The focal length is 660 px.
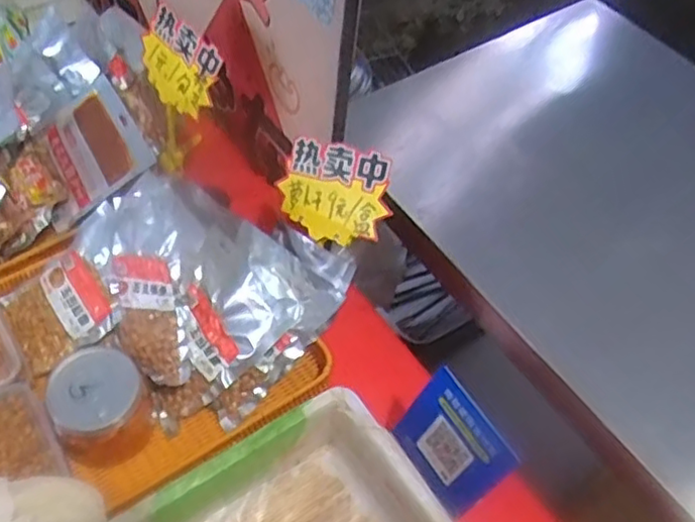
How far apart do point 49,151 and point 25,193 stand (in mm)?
75

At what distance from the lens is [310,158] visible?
0.764 metres

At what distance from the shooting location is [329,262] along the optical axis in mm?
748

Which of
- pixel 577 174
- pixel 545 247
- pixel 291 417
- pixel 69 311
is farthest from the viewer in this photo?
pixel 577 174

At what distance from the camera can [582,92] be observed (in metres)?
1.014

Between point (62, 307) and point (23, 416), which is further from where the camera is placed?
point (62, 307)

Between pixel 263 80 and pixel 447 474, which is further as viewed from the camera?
pixel 263 80

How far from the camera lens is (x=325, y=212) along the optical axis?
2.477 ft

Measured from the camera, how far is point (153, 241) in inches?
28.99

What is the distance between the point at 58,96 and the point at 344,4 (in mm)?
512

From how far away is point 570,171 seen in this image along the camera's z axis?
1014 mm

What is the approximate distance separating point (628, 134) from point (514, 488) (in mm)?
555

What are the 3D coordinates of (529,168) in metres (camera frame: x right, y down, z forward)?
(0.275, -0.141, 1.029)

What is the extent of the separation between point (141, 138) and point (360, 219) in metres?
0.349

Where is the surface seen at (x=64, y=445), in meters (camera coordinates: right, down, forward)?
(-0.298, 0.194, 0.678)

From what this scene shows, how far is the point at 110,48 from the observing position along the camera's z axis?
3.216 ft

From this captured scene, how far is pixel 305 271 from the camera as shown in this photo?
770 millimetres

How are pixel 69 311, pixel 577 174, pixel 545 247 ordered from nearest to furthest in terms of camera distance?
pixel 69 311, pixel 545 247, pixel 577 174

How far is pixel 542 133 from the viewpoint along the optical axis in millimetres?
1024

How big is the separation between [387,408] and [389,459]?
21.2 cm

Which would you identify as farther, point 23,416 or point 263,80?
point 263,80

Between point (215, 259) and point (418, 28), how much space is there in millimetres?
2184

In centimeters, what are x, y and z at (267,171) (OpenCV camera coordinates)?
(-12.8, -14.4, 105.3)
